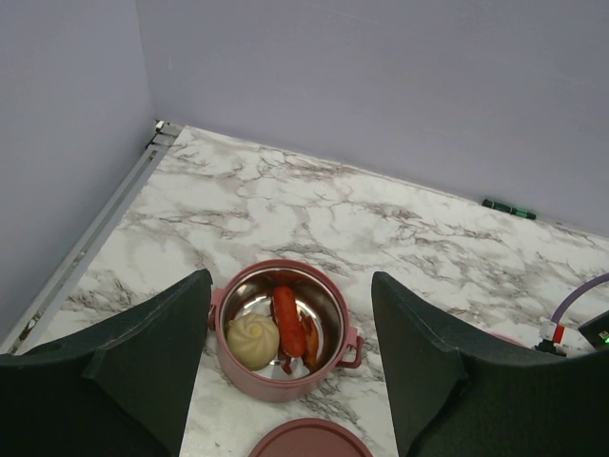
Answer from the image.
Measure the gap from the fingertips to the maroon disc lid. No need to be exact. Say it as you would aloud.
three hundred three millimetres
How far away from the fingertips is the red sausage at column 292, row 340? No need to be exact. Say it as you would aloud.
two hundred eighty-four millimetres
